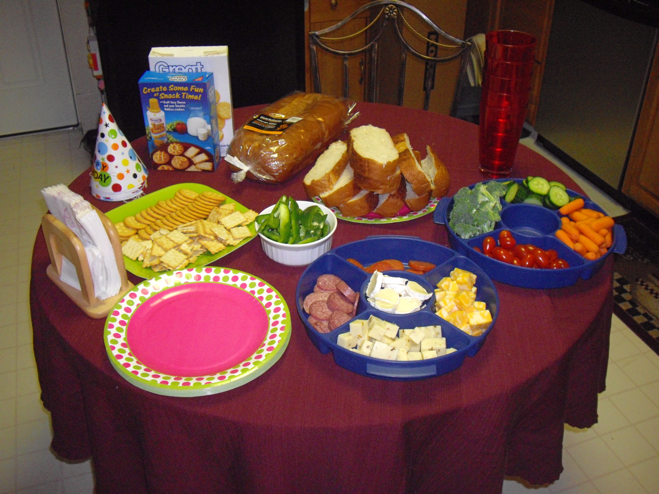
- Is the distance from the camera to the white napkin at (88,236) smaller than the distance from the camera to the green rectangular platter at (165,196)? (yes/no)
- yes
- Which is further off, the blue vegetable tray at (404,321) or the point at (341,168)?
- the point at (341,168)
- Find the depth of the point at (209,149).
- ~61.6 in
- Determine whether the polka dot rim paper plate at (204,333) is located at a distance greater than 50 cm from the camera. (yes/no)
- yes
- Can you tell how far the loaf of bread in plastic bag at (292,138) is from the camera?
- ~60.7 in
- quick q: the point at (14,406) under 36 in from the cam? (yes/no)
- no
